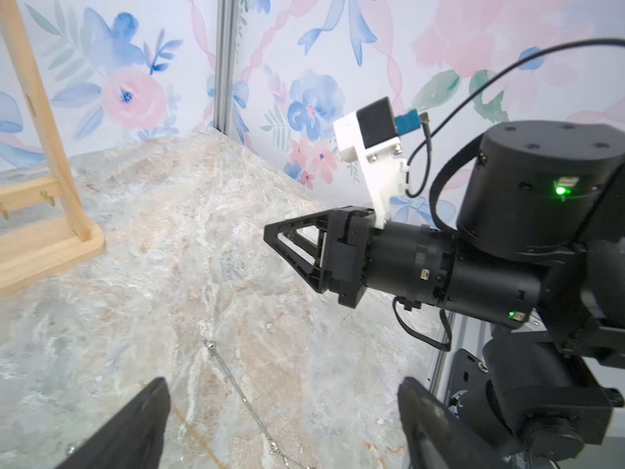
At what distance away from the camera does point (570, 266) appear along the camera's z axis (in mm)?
180

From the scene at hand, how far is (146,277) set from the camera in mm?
341

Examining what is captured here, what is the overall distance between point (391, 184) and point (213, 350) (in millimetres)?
261

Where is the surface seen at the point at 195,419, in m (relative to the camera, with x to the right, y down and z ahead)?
(-0.119, 0.175, 0.250)

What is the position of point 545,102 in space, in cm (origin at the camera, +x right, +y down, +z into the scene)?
(33.6, -17.9, 42.3)

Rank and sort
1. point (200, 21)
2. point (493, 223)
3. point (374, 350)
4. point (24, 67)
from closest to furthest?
1. point (493, 223)
2. point (24, 67)
3. point (374, 350)
4. point (200, 21)

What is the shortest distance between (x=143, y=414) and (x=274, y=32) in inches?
27.70

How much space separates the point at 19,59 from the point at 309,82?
48.4 centimetres

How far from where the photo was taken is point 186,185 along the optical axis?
19.93 inches

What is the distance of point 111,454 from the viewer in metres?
0.058

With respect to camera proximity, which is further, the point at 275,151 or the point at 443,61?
the point at 275,151

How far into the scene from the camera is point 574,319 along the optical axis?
0.184 m

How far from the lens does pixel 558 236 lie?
160 mm

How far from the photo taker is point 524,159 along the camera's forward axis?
0.147 meters

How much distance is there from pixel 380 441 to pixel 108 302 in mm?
355

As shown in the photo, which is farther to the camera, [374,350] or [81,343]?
[374,350]

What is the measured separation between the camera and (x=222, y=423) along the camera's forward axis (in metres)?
0.256
